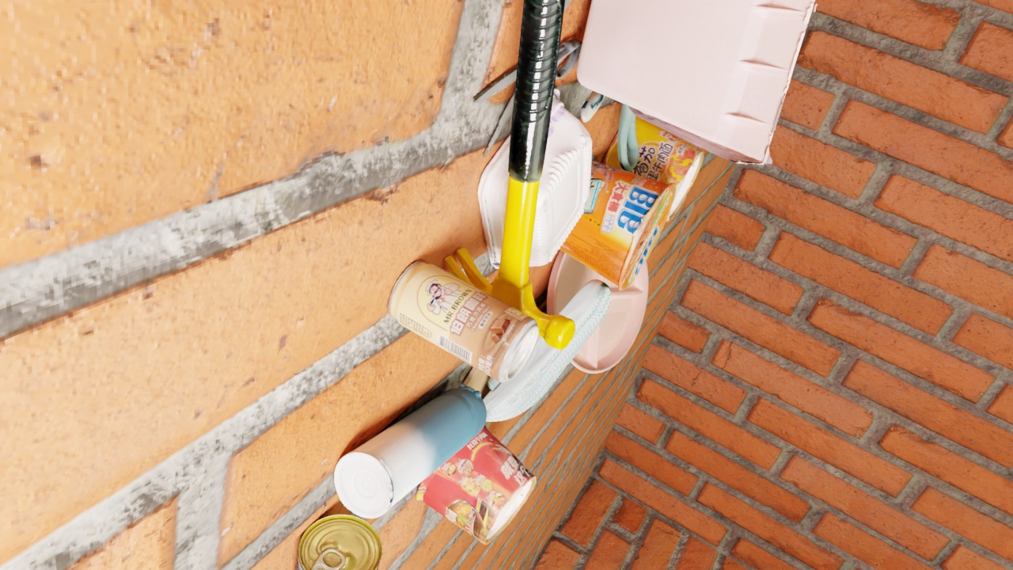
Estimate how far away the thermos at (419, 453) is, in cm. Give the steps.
Edge pixels: (339, 500), (485, 408)
Physical size across the line of sight ~ 17.8 cm
Size in the image = sqrt((485 - 339)**2 + (500 - 408)**2) = 173 px
Focal length ~ 730 px
Distance from the camera = focal length * physical size / size in the image = 730 * 17.8 / 173 = 75.1 cm
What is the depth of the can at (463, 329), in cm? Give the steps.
Edge pixels: (395, 283), (529, 357)
Physical size across the line of sight ~ 12.7 cm
Size in the image = sqrt((529 - 395)**2 + (357 - 283)**2) = 153 px
Distance from the camera = focal length * physical size / size in the image = 730 * 12.7 / 153 = 60.6 cm
